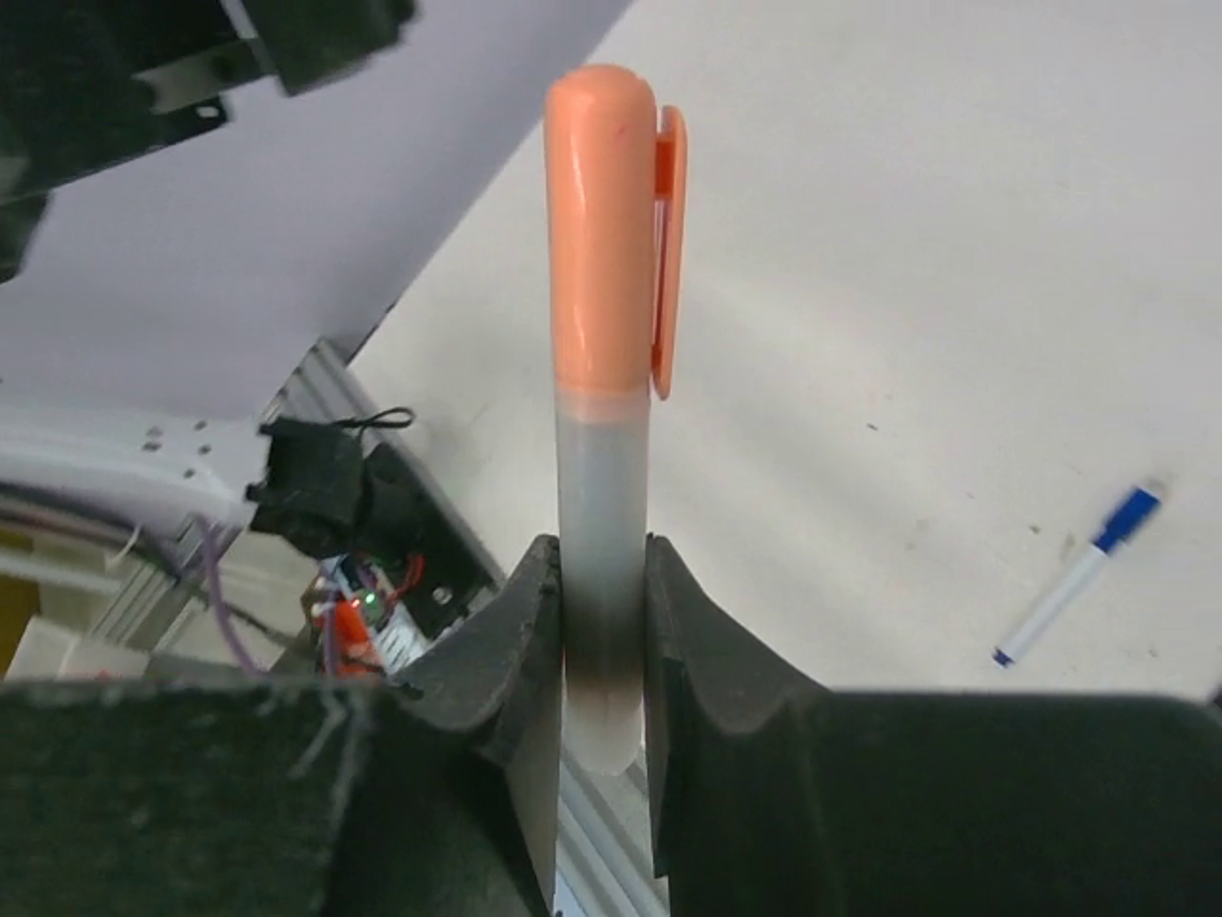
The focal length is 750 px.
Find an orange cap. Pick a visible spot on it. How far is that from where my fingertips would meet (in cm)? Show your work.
Where the fingertips would meet: at (606, 552), depth ~ 14.9 cm
Orange cap: at (613, 167), depth ~ 9.2 cm
Ahead = object depth - fingertip depth = 9.2 - 14.9 = -5.7 cm
Right of the fingertips ~ 0.1 cm
Down from the fingertips ~ -5.5 cm
Total distance = sqrt(ahead**2 + right**2 + down**2) = sqrt((-5.7)**2 + 0.1**2 + (-5.5)**2) = 7.9 cm
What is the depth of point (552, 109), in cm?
9.3
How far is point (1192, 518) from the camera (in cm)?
33.7
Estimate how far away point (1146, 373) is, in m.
0.37
